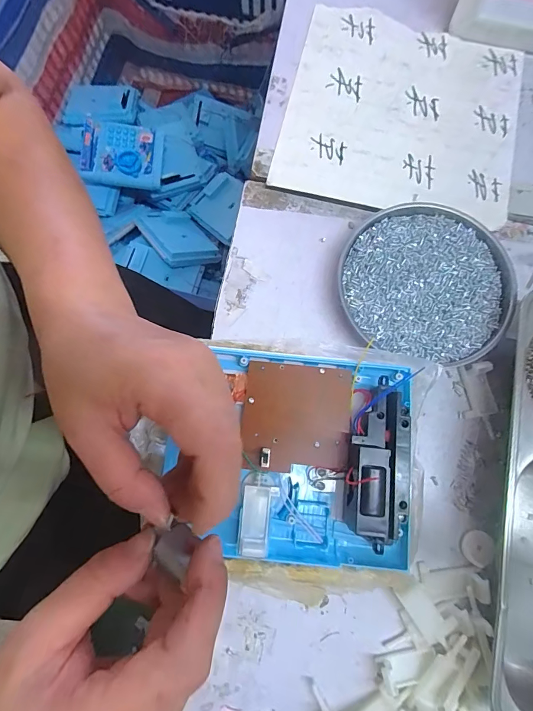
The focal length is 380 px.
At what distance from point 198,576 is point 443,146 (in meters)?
0.393

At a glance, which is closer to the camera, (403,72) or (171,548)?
(171,548)

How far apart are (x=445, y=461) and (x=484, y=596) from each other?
0.090 metres

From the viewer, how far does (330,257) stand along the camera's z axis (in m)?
0.330

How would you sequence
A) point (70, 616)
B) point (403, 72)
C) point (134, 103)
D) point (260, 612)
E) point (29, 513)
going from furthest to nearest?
point (134, 103)
point (403, 72)
point (29, 513)
point (260, 612)
point (70, 616)

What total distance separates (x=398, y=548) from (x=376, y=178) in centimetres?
29.8

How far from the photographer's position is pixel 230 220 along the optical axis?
33.08 inches

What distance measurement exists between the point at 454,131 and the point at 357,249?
0.166 m

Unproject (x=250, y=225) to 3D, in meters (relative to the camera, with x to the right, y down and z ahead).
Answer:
(-0.014, -0.116, 0.336)

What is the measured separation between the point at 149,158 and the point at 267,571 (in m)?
0.825

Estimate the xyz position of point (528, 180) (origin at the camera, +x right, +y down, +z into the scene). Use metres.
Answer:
(0.235, -0.156, 0.337)

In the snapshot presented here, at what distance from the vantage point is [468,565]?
270 mm

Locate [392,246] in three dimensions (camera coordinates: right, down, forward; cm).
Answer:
(10.3, -8.9, 30.9)

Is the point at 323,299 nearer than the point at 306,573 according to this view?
No

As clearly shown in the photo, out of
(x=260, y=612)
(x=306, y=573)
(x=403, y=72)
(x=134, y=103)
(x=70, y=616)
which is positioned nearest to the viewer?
(x=70, y=616)

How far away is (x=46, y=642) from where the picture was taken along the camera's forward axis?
15.1cm

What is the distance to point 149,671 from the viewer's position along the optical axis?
5.12 inches

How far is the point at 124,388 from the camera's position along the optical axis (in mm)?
158

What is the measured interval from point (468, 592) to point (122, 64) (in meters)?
1.492

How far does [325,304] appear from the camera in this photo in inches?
12.61

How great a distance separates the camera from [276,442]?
0.256 metres

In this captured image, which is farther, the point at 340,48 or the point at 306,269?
the point at 340,48

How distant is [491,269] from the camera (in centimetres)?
30.6
